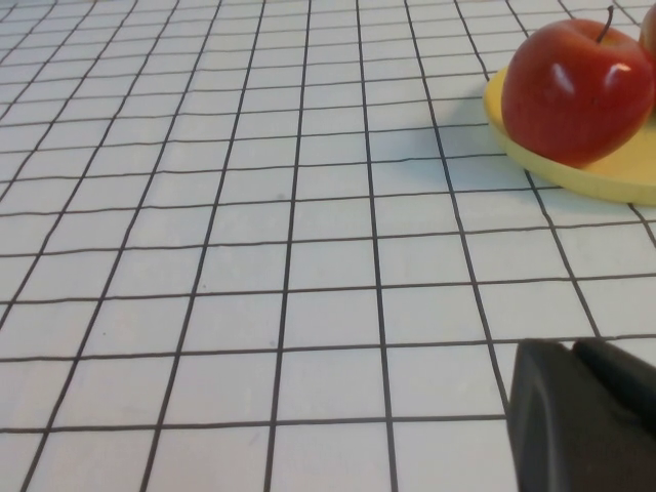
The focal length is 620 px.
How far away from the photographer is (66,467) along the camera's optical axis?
25.0cm

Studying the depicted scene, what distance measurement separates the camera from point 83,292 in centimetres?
32.7

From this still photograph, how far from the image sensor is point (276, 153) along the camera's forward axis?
41.8 centimetres

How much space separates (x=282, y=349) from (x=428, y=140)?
0.198 m

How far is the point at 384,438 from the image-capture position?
250 millimetres

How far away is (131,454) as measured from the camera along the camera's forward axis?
0.253m

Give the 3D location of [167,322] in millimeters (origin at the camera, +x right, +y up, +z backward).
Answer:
(-77, -34, -307)

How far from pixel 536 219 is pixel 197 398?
0.206 m

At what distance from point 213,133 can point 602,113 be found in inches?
9.93

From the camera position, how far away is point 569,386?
0.314 ft

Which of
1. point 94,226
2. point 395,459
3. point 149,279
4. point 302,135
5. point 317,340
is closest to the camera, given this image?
point 395,459

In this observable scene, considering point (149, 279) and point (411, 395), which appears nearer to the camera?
point (411, 395)

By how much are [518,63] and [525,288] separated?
133 mm

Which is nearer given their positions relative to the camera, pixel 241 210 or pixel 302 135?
pixel 241 210

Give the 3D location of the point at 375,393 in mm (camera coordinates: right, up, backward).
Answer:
(22, -60, -266)

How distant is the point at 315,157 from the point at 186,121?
0.366 ft

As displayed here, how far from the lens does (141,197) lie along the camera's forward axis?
1.274 feet

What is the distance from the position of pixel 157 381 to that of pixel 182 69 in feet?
1.051

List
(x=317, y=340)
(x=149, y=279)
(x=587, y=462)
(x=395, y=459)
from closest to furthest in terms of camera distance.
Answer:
(x=587, y=462) < (x=395, y=459) < (x=317, y=340) < (x=149, y=279)

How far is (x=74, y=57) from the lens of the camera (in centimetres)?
54.4

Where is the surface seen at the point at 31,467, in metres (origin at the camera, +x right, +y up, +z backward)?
(-0.118, -0.086, -0.251)

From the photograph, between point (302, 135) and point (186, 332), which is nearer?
point (186, 332)

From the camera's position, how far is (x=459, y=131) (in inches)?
16.64
